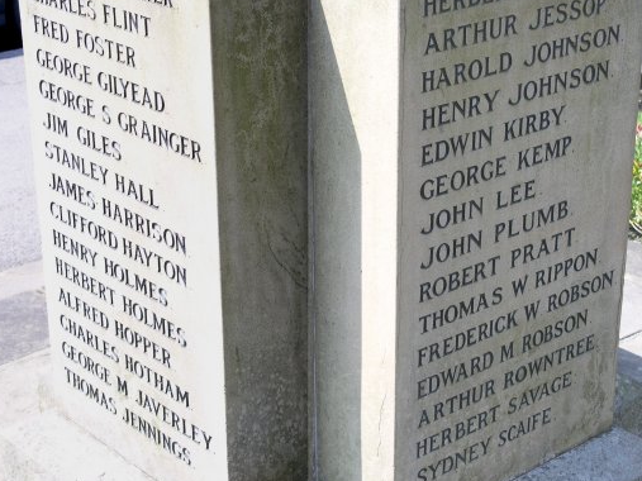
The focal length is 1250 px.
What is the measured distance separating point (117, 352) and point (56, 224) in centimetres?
41

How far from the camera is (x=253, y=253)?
302 centimetres

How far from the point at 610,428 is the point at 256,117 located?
1.48m

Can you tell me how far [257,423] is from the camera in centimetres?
319

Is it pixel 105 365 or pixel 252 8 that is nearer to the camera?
pixel 252 8

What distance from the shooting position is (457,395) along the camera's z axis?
319 centimetres

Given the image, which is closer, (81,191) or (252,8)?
(252,8)

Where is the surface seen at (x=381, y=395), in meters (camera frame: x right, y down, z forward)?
(0.15, 0.38, 3.06)

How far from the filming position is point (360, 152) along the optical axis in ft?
9.45

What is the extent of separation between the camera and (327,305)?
312cm

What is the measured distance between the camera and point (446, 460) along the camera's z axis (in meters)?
3.21

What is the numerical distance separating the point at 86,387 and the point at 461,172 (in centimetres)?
133

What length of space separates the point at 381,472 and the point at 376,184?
759 mm

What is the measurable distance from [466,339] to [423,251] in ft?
1.07

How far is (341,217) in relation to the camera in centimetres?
300

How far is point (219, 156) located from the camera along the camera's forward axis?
2857 millimetres

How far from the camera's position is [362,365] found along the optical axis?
308cm

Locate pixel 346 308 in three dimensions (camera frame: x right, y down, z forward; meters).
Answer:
(0.06, 0.17, 3.07)

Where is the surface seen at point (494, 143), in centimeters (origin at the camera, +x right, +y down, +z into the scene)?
(42, -23, 301)

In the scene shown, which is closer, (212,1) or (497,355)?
(212,1)

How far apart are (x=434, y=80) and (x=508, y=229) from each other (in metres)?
0.51
